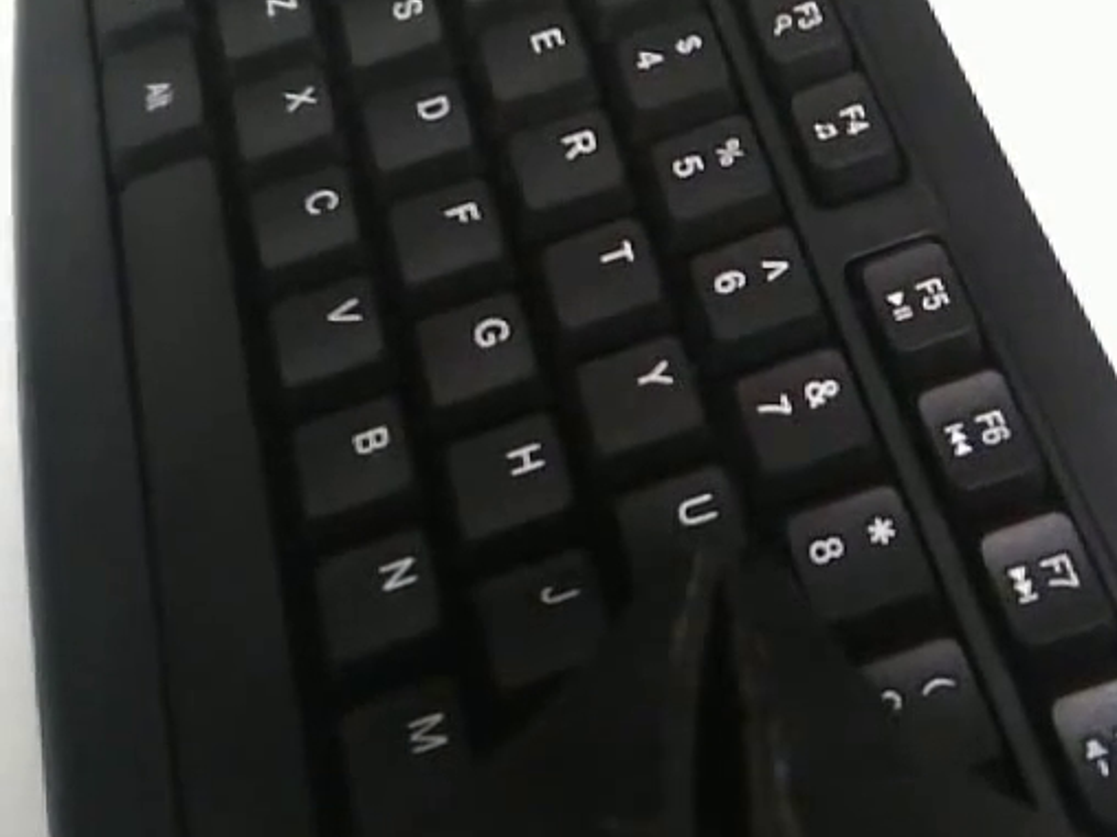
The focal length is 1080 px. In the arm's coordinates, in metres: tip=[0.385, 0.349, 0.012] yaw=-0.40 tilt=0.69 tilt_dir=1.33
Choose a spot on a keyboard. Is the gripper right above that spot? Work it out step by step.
Keyboard: at (495, 255)
Where the gripper would land: (720, 690)
Gap right in the image ≈ -0.032 m
Gap up in the image ≈ 0.057 m
Image right, in the arm's axes = (cos(yaw), sin(yaw)) = (cos(-0.40), sin(-0.40)) = (0.921, -0.389)
Image up, in the arm's axes = (-sin(yaw), cos(yaw)) = (0.389, 0.921)
Move = gap right * image right + gap up * image up = -0.032 * (0.921, -0.389) + 0.057 * (0.389, 0.921) = (-0.007, 0.065) m
Goal = tip + move = (0.385, 0.349) + (-0.007, 0.065) = (0.378, 0.414) m
Length of the move = sqrt((-0.007)^2 + 0.065^2) = 0.065 m
Lined up (within 0.02 m)? 0.065 >= 0.02, so no
